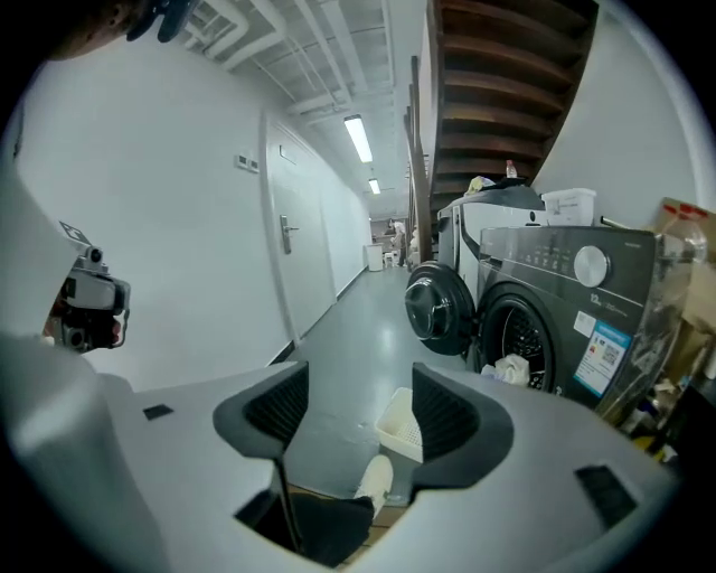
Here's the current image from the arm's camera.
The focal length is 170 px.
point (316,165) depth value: 196 cm
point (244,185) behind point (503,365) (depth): 45 cm
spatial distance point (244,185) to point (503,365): 165 cm
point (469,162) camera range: 129 cm
